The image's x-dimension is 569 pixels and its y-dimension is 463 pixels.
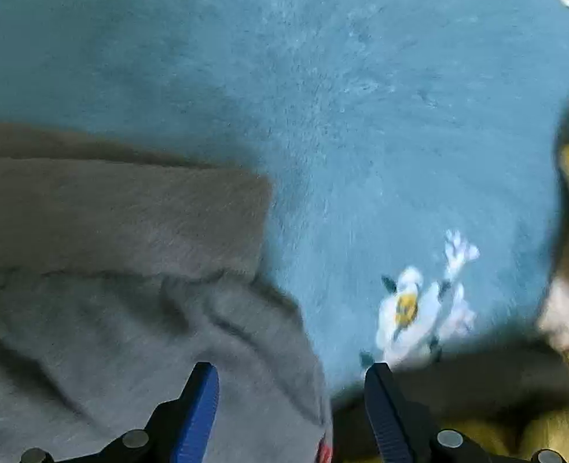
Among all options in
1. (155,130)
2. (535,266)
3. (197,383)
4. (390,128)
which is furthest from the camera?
(535,266)

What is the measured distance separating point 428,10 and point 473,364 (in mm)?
227

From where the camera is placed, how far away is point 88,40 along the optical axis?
0.332 ft

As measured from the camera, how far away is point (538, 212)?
0.204 meters

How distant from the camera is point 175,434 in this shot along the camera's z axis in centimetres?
7.4

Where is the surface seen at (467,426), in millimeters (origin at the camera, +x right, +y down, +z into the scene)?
(123, 127, 188)

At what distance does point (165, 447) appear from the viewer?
0.070 m

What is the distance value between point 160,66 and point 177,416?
115mm

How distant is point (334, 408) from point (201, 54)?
0.689 feet

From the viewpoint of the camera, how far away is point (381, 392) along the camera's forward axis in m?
0.093

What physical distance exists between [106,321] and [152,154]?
0.235ft

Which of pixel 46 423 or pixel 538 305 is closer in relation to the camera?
pixel 46 423

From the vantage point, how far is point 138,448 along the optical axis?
68 millimetres

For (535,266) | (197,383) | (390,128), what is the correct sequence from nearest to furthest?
1. (197,383)
2. (390,128)
3. (535,266)

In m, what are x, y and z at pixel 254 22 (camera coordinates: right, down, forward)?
(-0.012, -0.081, 0.119)

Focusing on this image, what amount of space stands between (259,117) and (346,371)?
149 mm

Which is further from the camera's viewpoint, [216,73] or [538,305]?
[538,305]

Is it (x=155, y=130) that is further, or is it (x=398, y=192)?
(x=398, y=192)

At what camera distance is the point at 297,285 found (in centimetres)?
16.6

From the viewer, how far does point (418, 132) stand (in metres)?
0.157

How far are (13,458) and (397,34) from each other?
0.936 feet

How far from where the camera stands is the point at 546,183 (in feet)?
0.649

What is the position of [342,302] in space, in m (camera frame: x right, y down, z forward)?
(0.030, 0.036, 0.178)
